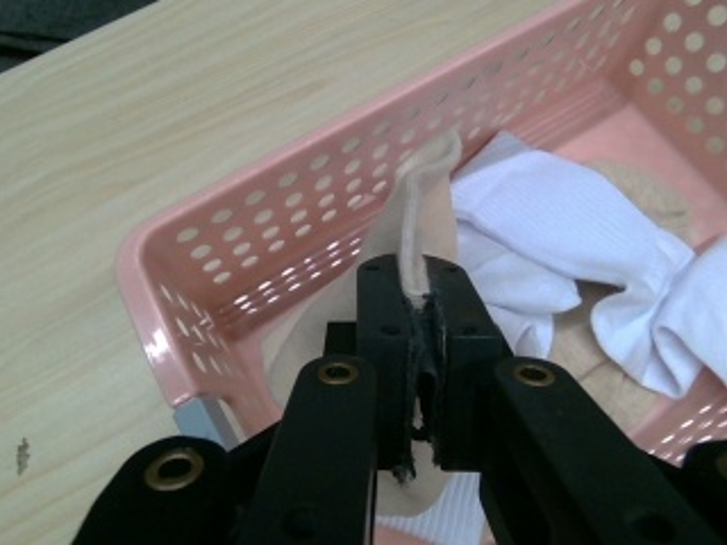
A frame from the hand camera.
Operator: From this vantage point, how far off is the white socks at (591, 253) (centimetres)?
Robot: 23.0
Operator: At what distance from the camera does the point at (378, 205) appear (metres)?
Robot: 0.266
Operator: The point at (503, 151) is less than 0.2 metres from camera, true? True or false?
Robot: False
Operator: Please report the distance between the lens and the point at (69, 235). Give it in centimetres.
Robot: 26.9
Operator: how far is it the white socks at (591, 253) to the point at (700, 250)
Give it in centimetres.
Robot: 7.5
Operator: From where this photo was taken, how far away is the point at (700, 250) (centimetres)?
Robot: 25.7
